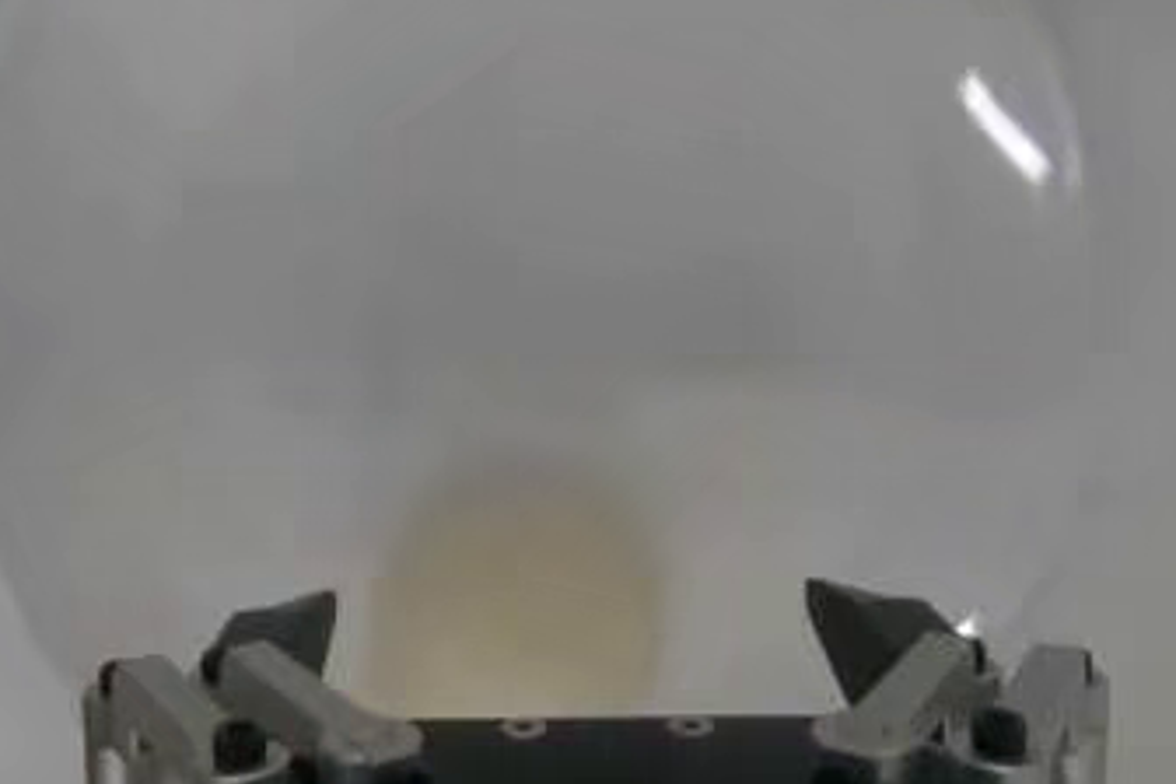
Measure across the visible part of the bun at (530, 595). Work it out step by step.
Real span ~ 8.7 cm
Opposite edges: (357, 601), (661, 591)
Span in the image = sqrt((661 - 357)**2 + (601 - 591)**2) = 304 px
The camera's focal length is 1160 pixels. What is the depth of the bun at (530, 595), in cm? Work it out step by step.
Depth = focal length * real span / span in the image = 1160 * 8.7 / 304 = 33.2 cm
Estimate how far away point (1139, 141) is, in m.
0.36
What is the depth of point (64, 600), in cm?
28.4
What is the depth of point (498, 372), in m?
0.32
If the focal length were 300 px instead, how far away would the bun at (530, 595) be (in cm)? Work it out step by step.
Depth = focal length * real span / span in the image = 300 * 8.7 / 304 = 8.6 cm
